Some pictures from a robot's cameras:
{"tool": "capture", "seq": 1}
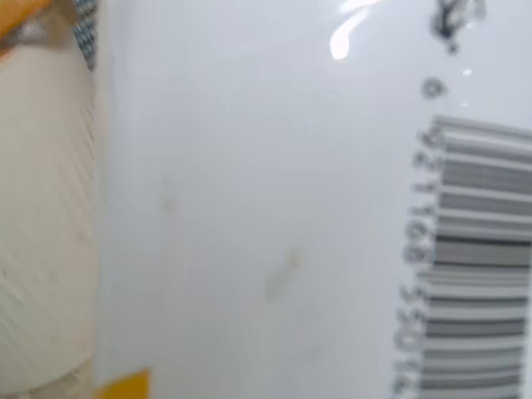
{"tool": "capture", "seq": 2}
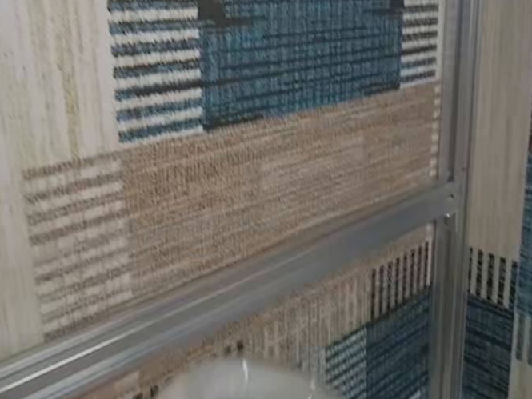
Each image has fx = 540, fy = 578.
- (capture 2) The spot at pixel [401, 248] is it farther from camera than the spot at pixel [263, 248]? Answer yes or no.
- yes
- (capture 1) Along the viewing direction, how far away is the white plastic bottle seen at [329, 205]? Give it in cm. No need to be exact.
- 5 cm
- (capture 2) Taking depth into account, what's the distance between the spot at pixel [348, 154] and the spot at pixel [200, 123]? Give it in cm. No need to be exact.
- 18 cm
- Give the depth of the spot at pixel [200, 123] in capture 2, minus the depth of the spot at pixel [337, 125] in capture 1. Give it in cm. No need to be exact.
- 36 cm
